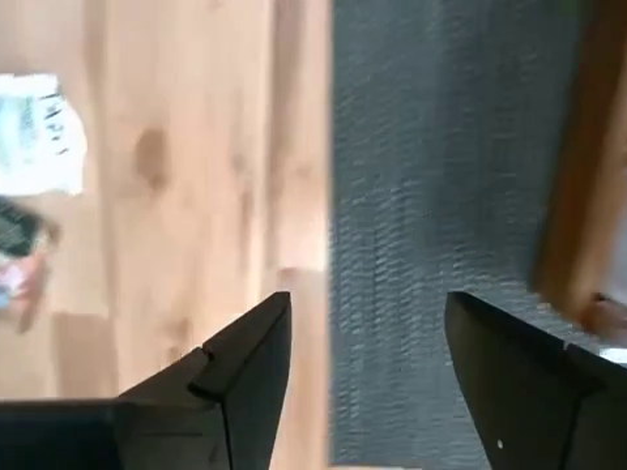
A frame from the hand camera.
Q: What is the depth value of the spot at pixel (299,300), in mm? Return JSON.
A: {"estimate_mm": 251}
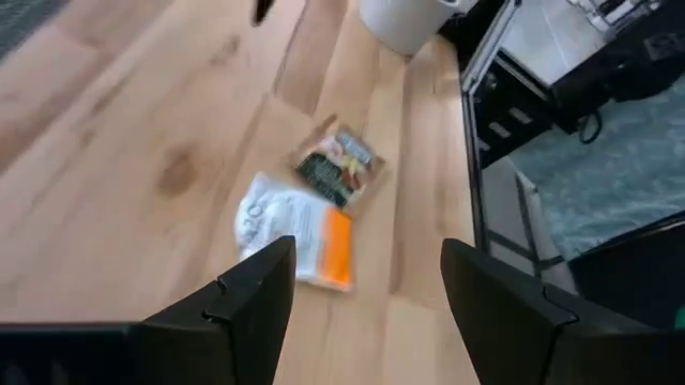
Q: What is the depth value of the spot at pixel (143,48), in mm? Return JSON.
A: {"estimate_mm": 227}
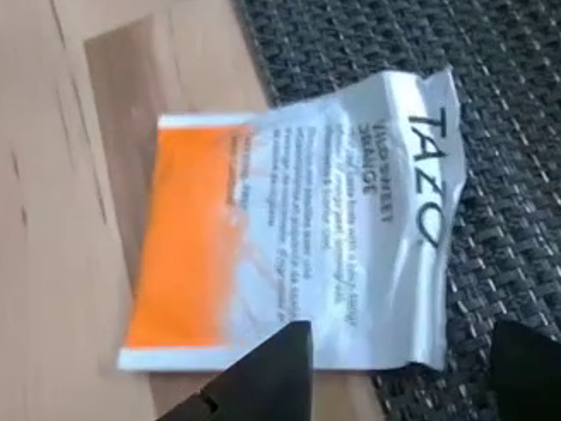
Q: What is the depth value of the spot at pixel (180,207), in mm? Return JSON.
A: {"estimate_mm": 135}
